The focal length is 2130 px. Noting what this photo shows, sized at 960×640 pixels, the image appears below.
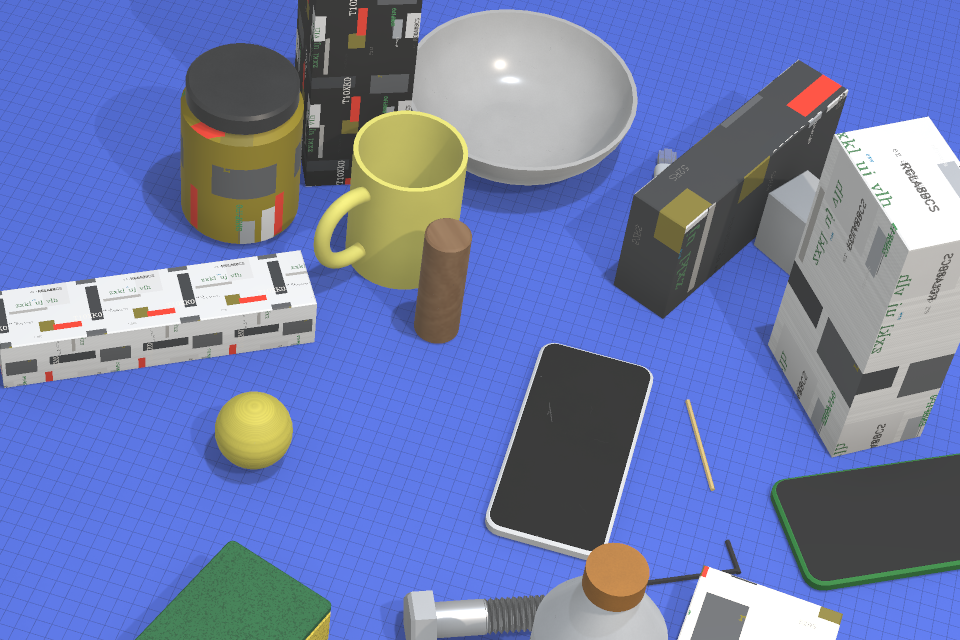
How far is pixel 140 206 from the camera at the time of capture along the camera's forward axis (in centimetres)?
135.0

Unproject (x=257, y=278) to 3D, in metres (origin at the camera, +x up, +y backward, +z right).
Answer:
(0.025, -1.271, -0.133)

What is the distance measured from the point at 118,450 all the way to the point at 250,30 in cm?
37.2

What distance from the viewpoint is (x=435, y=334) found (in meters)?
1.292

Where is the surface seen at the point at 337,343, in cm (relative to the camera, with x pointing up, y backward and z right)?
(-1.4, -129.2, -8.6)

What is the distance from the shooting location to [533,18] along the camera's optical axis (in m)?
1.441

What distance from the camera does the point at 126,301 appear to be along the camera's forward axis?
4.096 ft

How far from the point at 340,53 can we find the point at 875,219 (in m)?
0.344

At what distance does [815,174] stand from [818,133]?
1.99 inches

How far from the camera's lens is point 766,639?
1.147 meters

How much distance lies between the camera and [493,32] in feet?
4.737

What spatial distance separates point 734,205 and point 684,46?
225 mm

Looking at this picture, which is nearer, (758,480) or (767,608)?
(767,608)

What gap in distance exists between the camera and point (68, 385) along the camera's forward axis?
125.0 cm

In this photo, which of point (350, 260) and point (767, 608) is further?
point (350, 260)

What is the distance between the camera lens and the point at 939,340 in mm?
1215

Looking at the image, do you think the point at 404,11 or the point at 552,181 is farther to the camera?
the point at 552,181
